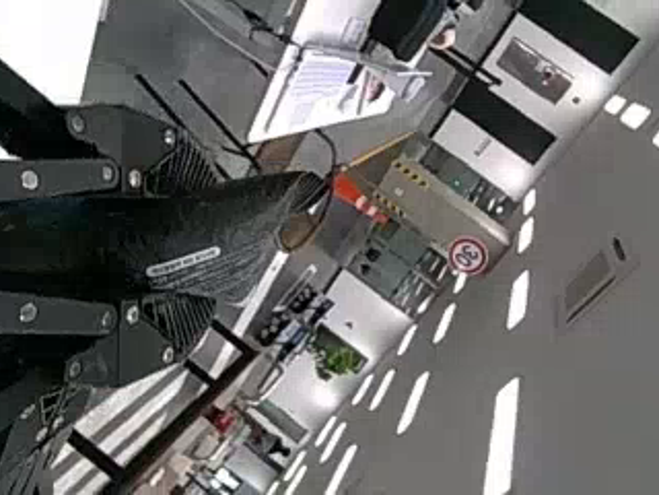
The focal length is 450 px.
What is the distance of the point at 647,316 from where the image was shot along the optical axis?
2.783 metres

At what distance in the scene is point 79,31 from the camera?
1.618ft

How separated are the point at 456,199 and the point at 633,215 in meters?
4.189

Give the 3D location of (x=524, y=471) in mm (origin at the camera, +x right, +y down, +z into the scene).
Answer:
(1340, 1541, 2952)

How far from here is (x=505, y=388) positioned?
158.24 inches

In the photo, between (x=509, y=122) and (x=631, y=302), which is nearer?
(x=631, y=302)

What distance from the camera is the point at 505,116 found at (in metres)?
9.309

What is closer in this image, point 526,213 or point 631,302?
point 631,302

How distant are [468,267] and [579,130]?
19.360ft

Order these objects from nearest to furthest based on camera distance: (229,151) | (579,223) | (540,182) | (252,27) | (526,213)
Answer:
(252,27) → (229,151) → (579,223) → (526,213) → (540,182)

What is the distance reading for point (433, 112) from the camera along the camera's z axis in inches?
368.72

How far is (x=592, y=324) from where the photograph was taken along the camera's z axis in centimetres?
338.0

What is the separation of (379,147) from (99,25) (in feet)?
19.062

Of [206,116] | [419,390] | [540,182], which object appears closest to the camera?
[206,116]

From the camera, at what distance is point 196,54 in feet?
6.219

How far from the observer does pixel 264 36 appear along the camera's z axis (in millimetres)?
1109

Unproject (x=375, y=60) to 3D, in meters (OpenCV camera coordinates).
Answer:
(0.140, -0.557, 1.318)

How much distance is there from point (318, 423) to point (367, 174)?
574.7cm

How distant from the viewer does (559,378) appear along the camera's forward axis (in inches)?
130.24

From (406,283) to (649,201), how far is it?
693.5cm

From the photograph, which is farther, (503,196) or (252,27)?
(503,196)

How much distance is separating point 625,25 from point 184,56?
9510 mm

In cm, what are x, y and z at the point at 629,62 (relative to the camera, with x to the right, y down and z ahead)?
(586.2, -361.8, 818.9)
